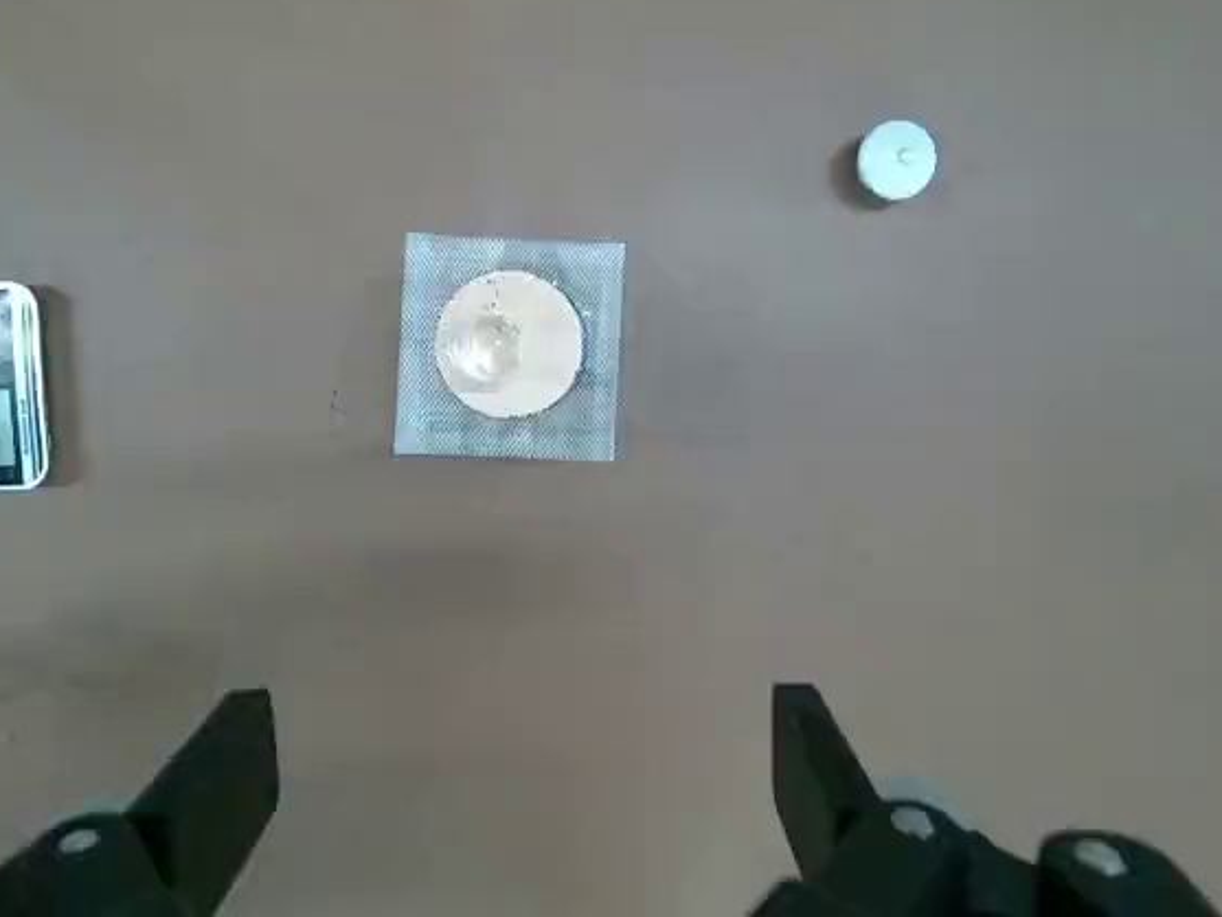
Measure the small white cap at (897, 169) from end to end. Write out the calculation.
Real span ≈ 5.2 cm
Endpoints: (897, 121), (897, 200)
Span in pixels = 200 − 121 = 79 px
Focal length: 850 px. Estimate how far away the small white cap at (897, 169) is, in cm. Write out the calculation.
Depth = focal length × real span / span in pixels = 850 × 5.2 / 79 = 55.9 cm
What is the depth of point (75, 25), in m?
0.601
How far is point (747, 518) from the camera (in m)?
0.607
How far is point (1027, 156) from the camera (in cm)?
58.5
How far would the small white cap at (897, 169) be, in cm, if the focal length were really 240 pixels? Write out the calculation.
Depth = focal length × real span / span in pixels = 240 × 5.2 / 79 = 15.8 cm
